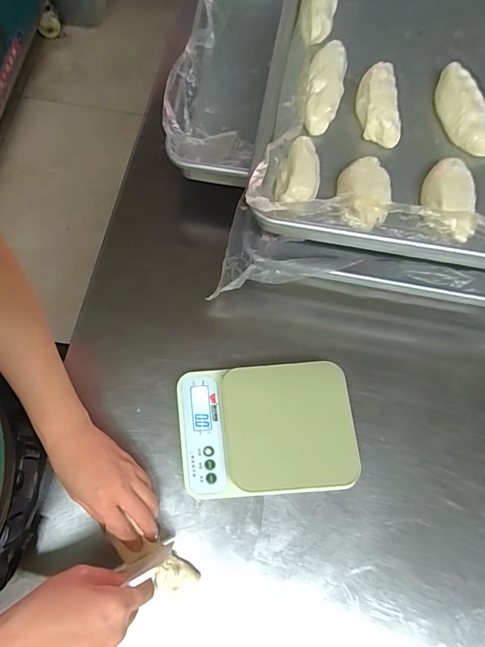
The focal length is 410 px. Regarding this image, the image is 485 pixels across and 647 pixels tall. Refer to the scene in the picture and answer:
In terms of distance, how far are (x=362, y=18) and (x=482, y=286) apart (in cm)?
36.1

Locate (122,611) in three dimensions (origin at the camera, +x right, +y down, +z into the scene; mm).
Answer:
(-100, 237, 288)

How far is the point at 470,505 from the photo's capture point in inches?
19.44

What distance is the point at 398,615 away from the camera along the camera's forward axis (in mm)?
441

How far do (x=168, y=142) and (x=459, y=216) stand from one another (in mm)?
319

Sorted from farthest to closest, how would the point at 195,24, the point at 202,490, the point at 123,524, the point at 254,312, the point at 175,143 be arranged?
the point at 254,312 → the point at 195,24 → the point at 175,143 → the point at 202,490 → the point at 123,524

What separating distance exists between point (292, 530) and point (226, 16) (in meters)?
0.688

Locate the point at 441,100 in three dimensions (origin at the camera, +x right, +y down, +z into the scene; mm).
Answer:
(199, -229, 525)

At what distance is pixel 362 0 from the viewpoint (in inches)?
23.79

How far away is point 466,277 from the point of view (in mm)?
553

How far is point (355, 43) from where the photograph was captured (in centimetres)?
57.7

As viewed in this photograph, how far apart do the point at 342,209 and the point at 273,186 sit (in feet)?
0.276

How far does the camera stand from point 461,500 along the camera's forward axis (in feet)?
1.627

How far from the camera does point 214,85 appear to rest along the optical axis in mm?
592

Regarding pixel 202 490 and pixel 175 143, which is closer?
pixel 202 490

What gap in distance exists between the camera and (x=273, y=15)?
0.639m

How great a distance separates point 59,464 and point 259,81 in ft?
1.804

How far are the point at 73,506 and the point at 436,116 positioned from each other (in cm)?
60.3

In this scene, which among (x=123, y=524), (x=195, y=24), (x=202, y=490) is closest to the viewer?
(x=123, y=524)

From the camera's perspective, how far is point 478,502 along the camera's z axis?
49.6cm

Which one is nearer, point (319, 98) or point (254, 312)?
point (319, 98)

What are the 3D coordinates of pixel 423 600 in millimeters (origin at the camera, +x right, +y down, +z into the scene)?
(189, 308, 448)

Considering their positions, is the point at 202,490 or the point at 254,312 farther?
the point at 254,312
